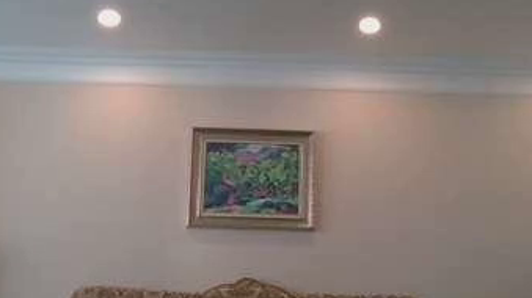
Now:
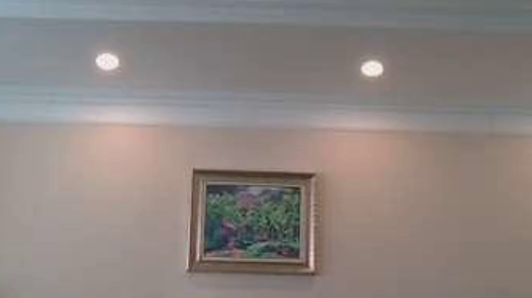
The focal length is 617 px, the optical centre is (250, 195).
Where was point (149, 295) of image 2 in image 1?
[150, 250]
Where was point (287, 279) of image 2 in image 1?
[286, 234]
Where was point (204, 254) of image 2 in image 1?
[204, 210]
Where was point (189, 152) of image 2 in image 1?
[189, 111]
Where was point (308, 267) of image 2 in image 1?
[306, 222]
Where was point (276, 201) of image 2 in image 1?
[275, 159]
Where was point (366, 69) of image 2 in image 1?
[363, 26]
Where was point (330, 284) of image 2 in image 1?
[328, 239]
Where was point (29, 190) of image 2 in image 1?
[31, 148]
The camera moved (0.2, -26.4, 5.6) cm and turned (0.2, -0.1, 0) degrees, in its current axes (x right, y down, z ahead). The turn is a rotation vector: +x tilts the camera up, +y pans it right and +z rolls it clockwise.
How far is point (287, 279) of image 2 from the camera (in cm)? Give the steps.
Same point in image 1: (286, 234)
Lens distortion: small
With the camera's turn undone = (286, 234) rotated by (-0.2, 0.1, 0) degrees = (287, 236)
Disparity in y = 236 − 279 = -43 px
Pixels from centre = 236 − 195 = 41 px
Depth = (focal length × move down − pixels from centre × move ahead) / disparity = (617 × (-26.4) − 41 × 5.6) / (-43) = (-16288.8 − 229.6) / (-43) = -16518.4 / (-43) = 384.1 cm
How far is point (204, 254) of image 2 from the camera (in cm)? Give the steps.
Same point in image 1: (204, 210)
Lens distortion: small
With the camera's turn undone = (204, 210) rotated by (-0.2, 0.1, 0) degrees = (205, 212)
Disparity in y = 212 − 254 = -42 px
Pixels from centre = 212 − 195 = 17 px
Depth = (focal length × move down − pixels from centre × move ahead) / disparity = (617 × (-26.4) − 17 × 5.6) / (-42) = (-16288.8 − 95.2) / (-42) = -16384 / (-42) = 390.1 cm
